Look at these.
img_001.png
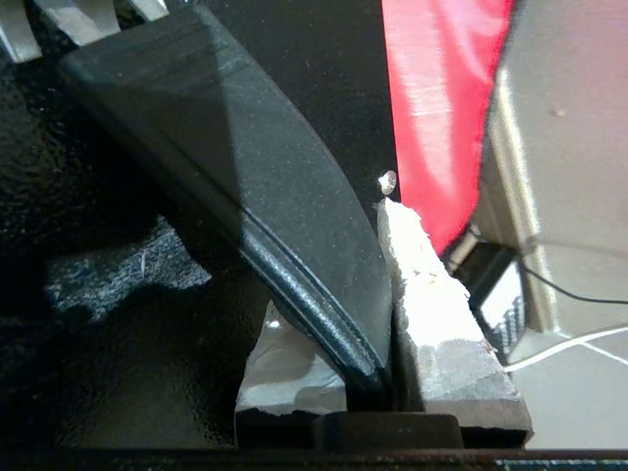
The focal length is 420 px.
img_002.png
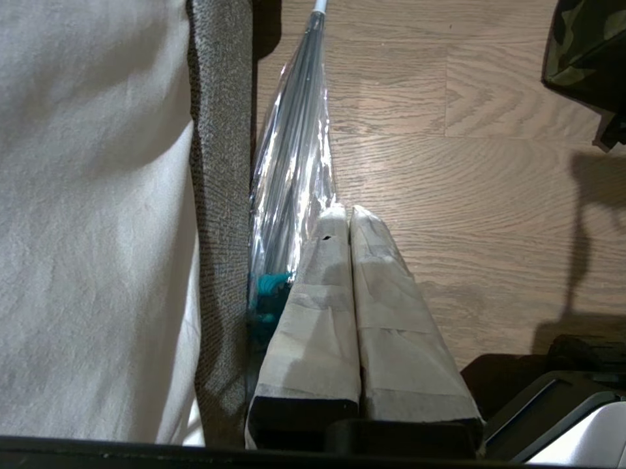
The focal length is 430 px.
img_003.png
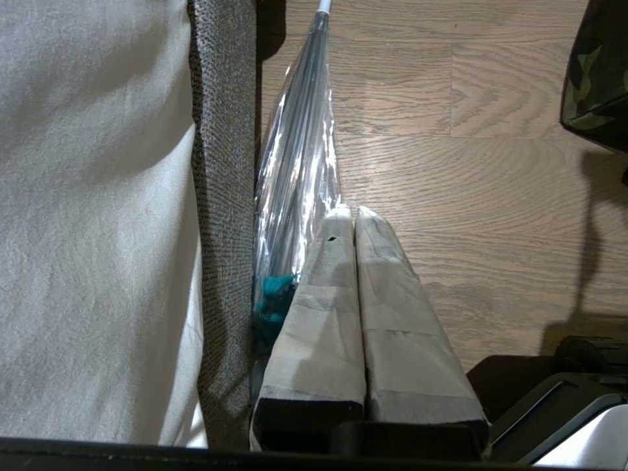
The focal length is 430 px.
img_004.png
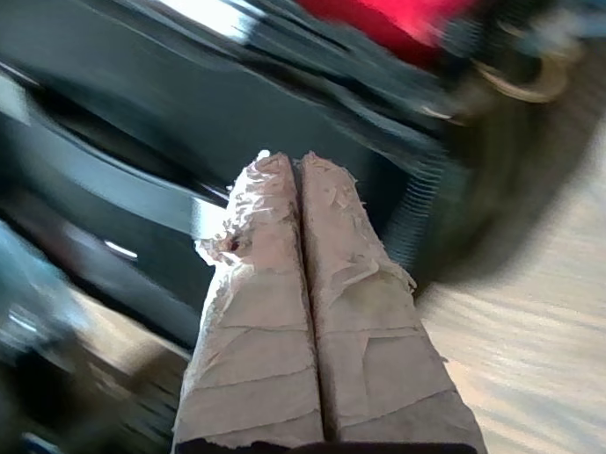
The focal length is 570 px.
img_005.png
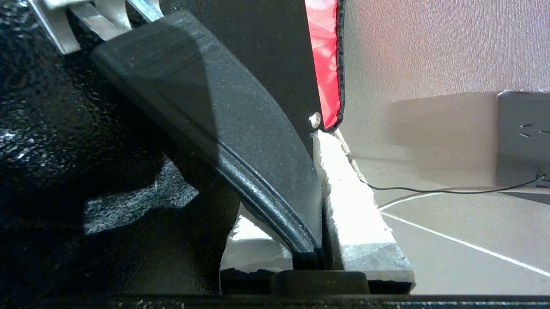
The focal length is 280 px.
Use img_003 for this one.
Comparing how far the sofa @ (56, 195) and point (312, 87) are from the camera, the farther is point (312, 87).
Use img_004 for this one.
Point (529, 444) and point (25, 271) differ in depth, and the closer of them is point (529, 444).
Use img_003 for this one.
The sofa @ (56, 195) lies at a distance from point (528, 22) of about 66 cm.
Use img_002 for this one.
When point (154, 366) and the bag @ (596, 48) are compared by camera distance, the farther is the bag @ (596, 48).
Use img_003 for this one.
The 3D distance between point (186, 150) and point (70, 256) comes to 12 cm.
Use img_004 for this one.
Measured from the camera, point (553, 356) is 38 cm away.
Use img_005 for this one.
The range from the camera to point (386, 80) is 35 cm.
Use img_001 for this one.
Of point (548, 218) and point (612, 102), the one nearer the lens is point (612, 102).
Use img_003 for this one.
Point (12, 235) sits 11 cm from the camera.
